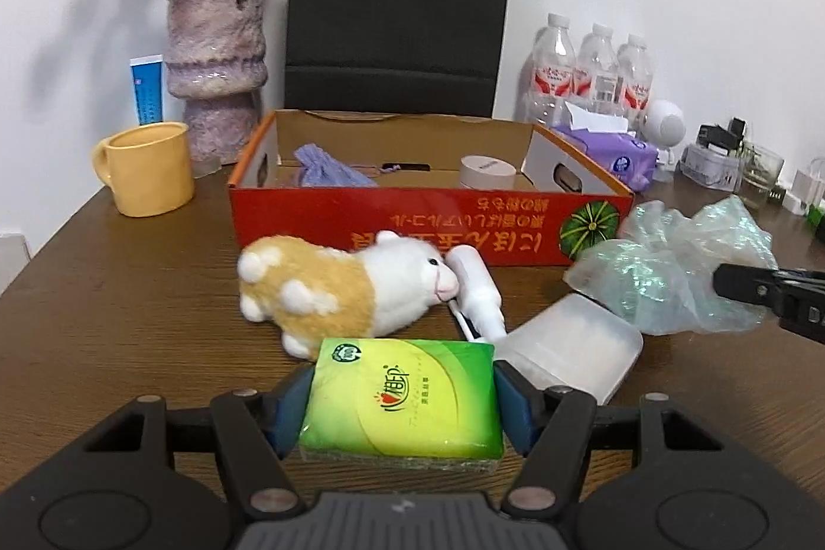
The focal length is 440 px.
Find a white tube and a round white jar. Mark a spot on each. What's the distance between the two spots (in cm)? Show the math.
White tube: at (477, 290), depth ≈ 28.9 cm
Round white jar: at (487, 171), depth ≈ 40.4 cm
Difference across the image ≈ 10.8 cm
Depth difference = 40.4 - 28.9 = 11.5 cm
Distance = √(difference across the image² + depth difference²) = √(10.8² + 11.5²) = 15.8 cm
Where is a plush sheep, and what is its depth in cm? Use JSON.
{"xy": [344, 290], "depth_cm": 23.3}
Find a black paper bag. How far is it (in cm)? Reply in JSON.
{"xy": [396, 12], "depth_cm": 44.5}
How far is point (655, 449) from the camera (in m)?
0.07
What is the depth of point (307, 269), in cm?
23.7
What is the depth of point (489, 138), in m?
0.53
